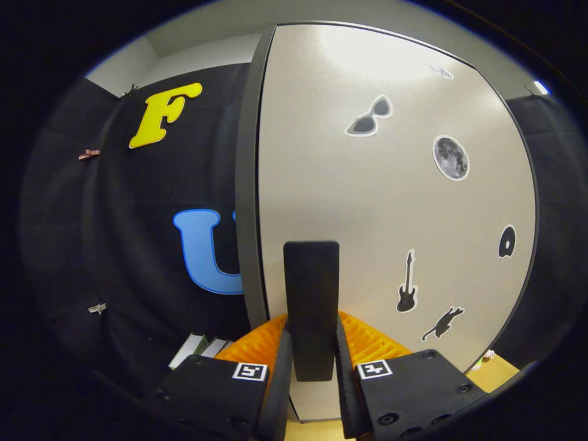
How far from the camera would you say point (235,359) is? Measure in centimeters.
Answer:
~8 centimeters
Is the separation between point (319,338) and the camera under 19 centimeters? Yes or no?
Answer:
yes
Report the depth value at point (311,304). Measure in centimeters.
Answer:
~11 centimeters
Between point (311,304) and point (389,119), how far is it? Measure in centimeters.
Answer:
~17 centimeters
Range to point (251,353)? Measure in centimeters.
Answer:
~8 centimeters
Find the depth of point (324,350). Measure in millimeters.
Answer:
~103 millimeters
